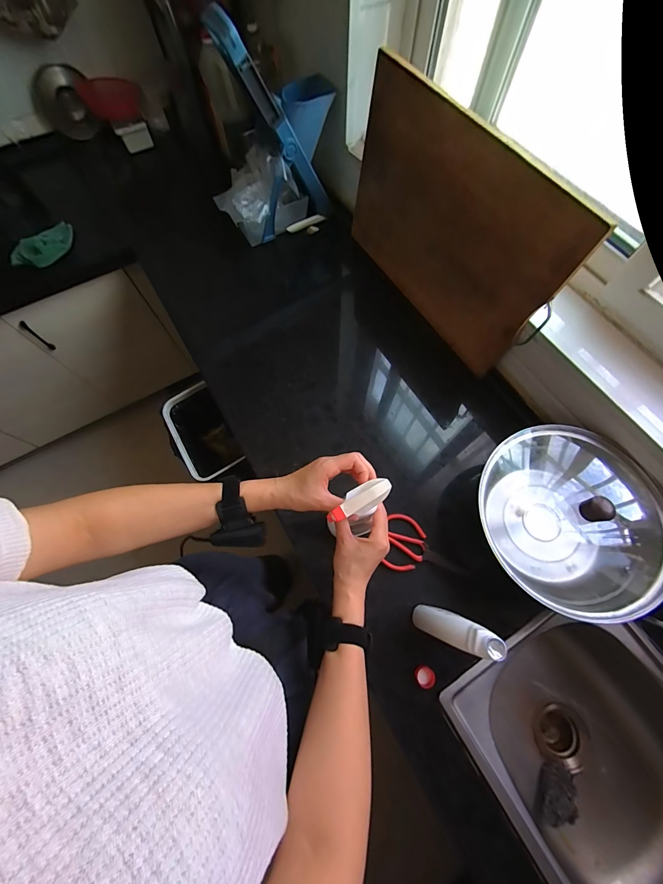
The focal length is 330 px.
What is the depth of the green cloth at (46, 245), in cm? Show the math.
Edges: (10, 263), (74, 236)
True size: about 19.0 cm
Apparent size = sqrt((74 - 10)^2 + (263 - 236)^2) = 69 px
Distance = focal length * true size / apparent size = 330 * 19.0 / 69 = 90.9 cm
